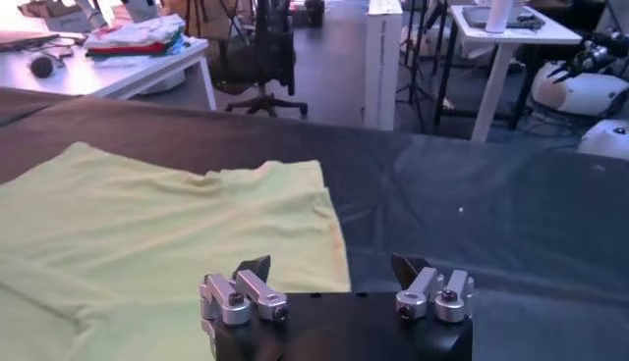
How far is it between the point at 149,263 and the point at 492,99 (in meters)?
1.419

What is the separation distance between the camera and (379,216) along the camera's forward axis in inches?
17.41

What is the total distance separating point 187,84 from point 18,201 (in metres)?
2.642

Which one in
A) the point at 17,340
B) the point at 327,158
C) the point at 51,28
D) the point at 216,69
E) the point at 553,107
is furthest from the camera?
the point at 51,28

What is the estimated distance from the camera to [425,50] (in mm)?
3430

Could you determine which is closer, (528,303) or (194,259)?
(528,303)

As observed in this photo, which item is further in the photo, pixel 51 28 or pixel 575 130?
pixel 51 28

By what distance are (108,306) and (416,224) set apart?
37.3 centimetres

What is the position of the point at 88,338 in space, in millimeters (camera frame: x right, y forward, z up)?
(-223, 315, -150)

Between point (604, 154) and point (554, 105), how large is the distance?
3.084 feet

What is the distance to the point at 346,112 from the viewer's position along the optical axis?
2497mm

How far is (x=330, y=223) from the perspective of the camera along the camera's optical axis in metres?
0.434

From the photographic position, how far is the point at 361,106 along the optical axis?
258.5cm

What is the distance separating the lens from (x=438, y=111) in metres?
2.221

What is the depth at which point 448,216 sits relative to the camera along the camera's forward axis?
0.438 m

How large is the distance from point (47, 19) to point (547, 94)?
4117 mm

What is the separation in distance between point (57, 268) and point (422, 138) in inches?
22.95

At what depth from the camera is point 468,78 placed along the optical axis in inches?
115.11

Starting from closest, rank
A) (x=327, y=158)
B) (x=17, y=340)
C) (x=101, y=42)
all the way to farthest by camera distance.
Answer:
(x=17, y=340)
(x=327, y=158)
(x=101, y=42)

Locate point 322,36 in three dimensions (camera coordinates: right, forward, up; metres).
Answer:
(0.090, 4.215, 1.955)

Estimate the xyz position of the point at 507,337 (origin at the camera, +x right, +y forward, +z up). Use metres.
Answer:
(0.184, 0.307, -0.145)

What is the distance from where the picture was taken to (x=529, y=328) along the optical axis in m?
0.314

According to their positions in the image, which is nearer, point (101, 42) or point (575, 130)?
point (101, 42)
